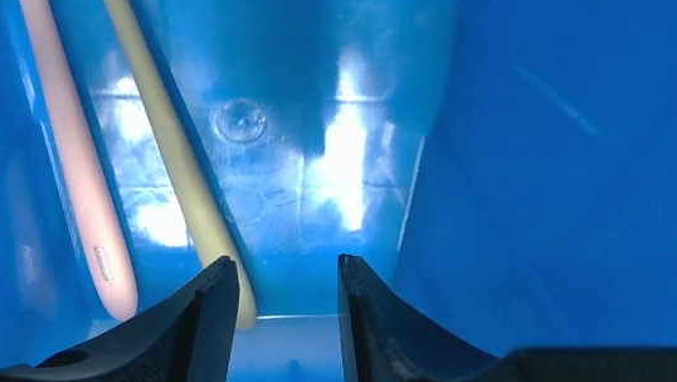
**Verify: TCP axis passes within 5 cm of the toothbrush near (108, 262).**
nope

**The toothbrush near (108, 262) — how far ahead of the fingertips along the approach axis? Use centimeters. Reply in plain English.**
The approach depth from the fingertips to the toothbrush near (108, 262) is about 1.6 cm.

